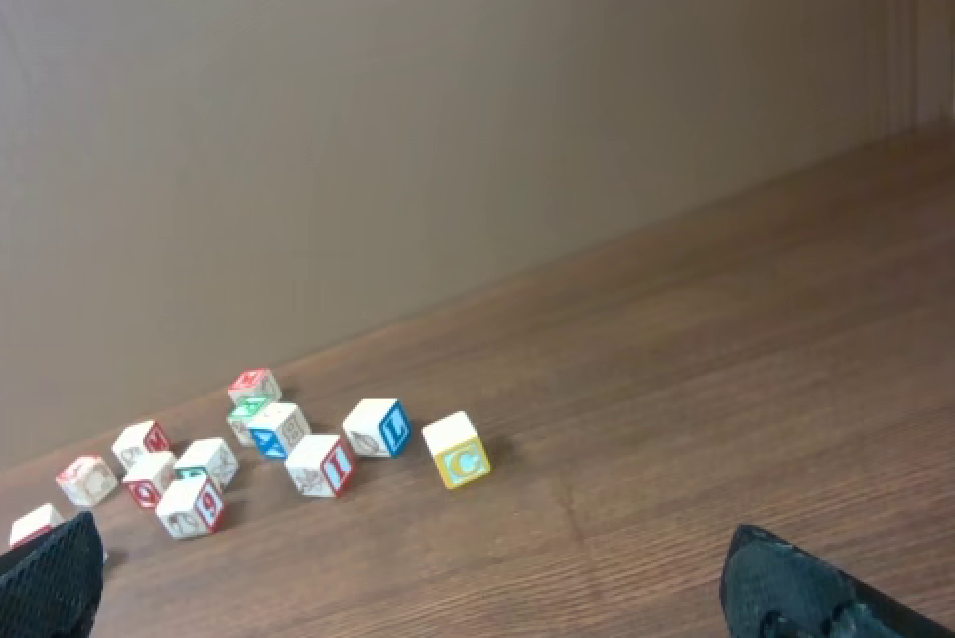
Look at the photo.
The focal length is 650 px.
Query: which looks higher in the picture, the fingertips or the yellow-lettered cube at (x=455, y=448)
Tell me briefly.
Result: In the picture, the yellow-lettered cube at (x=455, y=448) appears higher than the fingertips.
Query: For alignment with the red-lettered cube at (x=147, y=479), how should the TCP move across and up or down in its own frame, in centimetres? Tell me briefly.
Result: Go 20.2 centimetres left and 24.0 centimetres down.
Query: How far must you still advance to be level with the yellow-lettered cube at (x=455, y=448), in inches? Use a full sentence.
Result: Ignoring sideways offset, the yellow-lettered cube at (x=455, y=448) is ahead of the fingertips along the gripper's axis by 9.6 inches.
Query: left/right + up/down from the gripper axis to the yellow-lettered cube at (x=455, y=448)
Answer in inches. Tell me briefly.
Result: It's 0.9 inches right and 6.2 inches down.
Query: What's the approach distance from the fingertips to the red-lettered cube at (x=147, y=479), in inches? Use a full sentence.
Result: Along the tool axis, the red-lettered cube at (x=147, y=479) sits beyond the tool tip by 12.5 inches.
